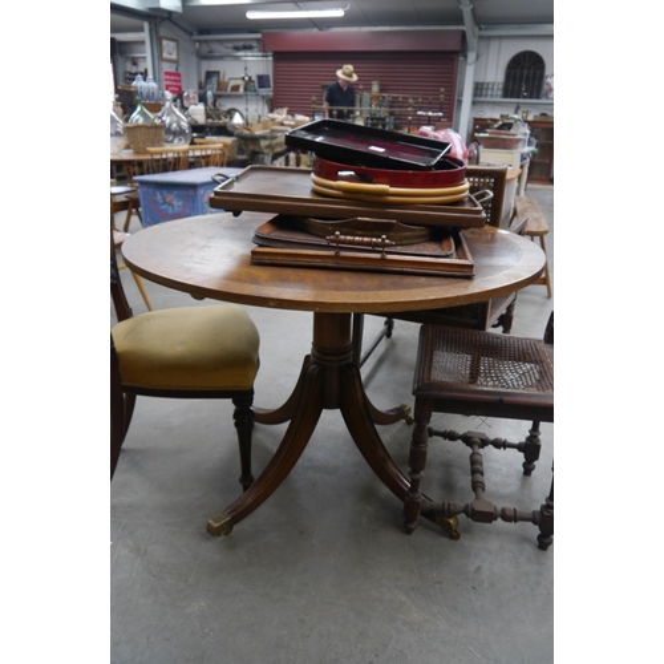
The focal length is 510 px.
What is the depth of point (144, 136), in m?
3.818
